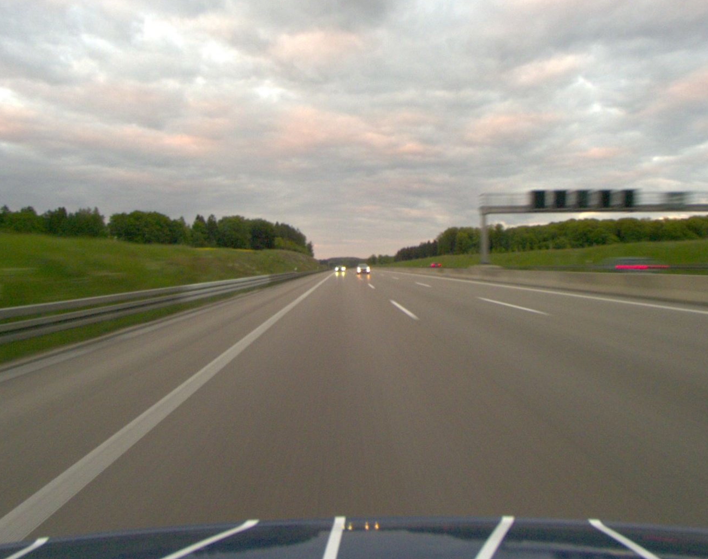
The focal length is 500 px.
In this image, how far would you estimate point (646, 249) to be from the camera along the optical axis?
189 ft

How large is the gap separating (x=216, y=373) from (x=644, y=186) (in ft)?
135

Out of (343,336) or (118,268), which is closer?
(343,336)

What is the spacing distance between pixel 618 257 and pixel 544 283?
42.2 metres

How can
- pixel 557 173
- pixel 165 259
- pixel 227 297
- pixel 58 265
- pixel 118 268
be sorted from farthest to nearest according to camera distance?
pixel 557 173
pixel 165 259
pixel 227 297
pixel 118 268
pixel 58 265

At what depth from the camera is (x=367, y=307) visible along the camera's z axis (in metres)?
18.0

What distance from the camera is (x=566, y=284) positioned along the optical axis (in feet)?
76.6

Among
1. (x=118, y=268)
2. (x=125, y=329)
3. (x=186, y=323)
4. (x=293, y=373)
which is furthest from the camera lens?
(x=118, y=268)

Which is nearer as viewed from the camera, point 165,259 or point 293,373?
point 293,373

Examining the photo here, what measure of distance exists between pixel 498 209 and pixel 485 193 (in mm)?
1651

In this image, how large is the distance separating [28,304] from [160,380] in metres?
9.11

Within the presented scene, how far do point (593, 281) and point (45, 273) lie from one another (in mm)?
20949

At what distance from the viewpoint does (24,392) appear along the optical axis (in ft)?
22.5

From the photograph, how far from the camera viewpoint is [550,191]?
39.4 metres

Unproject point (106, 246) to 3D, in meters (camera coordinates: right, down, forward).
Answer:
(-13.61, -1.82, 26.80)

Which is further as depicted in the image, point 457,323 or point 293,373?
point 457,323

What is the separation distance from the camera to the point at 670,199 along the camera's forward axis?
4016 centimetres

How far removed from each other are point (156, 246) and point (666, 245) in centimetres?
5193

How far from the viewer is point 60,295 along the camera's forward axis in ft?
52.3

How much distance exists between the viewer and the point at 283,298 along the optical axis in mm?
24800

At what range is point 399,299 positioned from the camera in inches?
832

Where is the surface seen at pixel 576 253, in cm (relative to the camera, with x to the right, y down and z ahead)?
(3273, -380, 7456)

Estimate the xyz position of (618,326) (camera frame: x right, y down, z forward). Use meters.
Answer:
(6.00, 1.07, 11.53)
